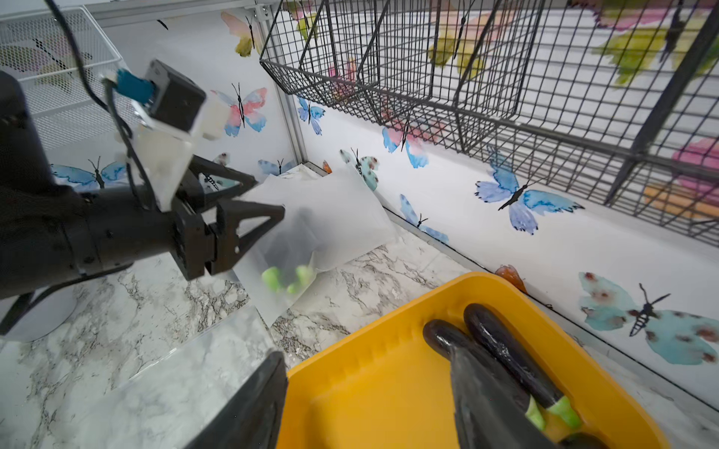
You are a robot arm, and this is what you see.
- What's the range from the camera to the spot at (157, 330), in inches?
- 16.9 inches
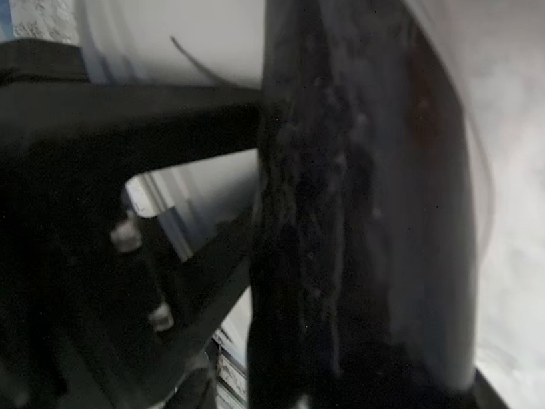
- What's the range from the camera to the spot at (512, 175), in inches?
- 6.7 inches
